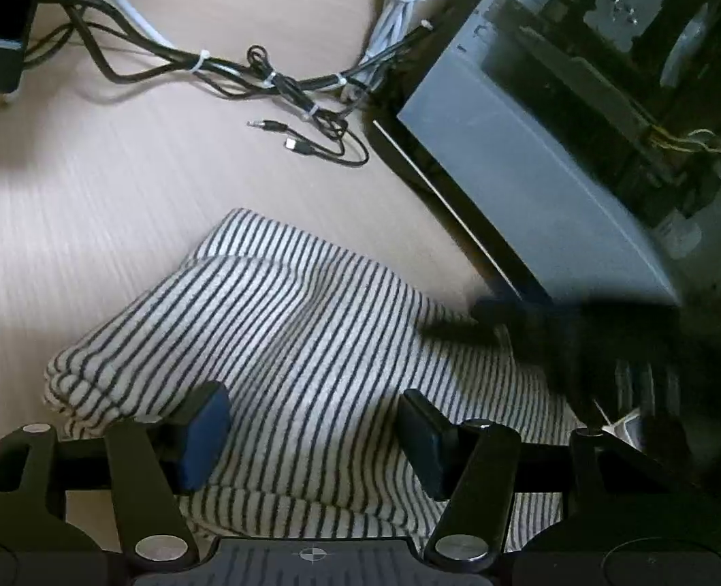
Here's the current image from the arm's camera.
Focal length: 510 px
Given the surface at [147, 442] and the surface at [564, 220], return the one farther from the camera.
The surface at [564, 220] is further.

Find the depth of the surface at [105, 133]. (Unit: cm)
Depth: 27.2 centimetres.

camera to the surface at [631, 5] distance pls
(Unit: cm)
The camera is 31.4 centimetres from the surface at [631, 5].

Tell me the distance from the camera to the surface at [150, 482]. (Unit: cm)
7.5 centimetres, roughly.

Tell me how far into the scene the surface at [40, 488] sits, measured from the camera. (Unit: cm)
Roughly 6.5 centimetres from the viewpoint.

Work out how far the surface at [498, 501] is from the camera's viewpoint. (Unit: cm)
That's 7.3 centimetres.

